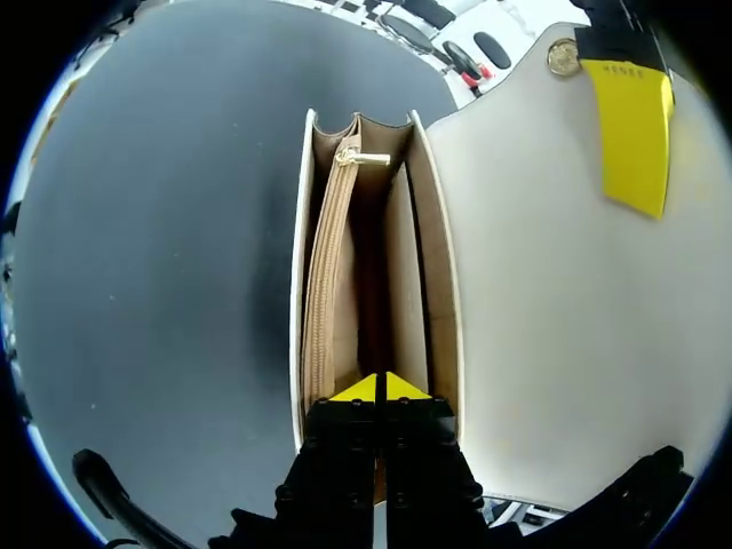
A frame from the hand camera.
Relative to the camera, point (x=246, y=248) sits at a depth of 0.17 m.
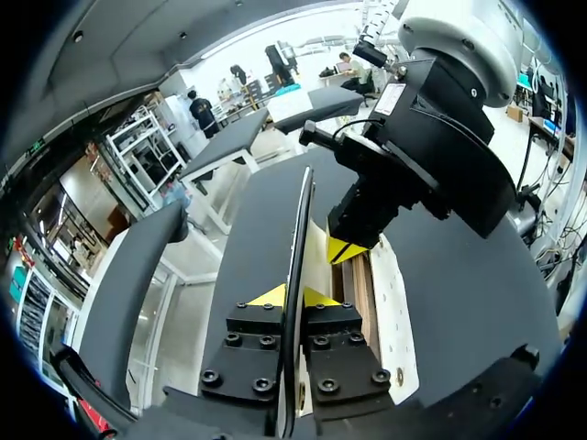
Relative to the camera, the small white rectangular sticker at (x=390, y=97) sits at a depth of 0.10 m.
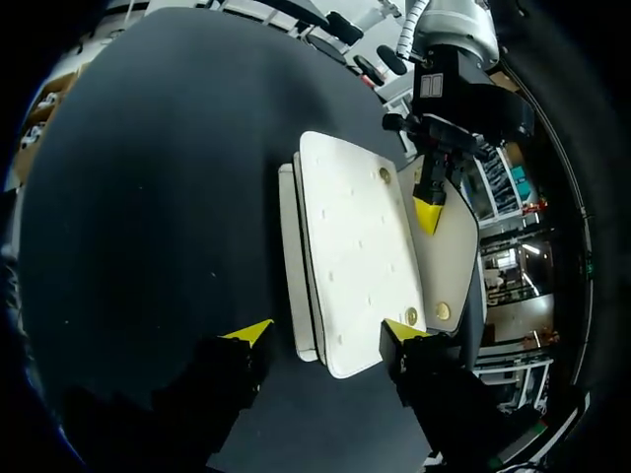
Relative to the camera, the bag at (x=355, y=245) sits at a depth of 0.17 m.
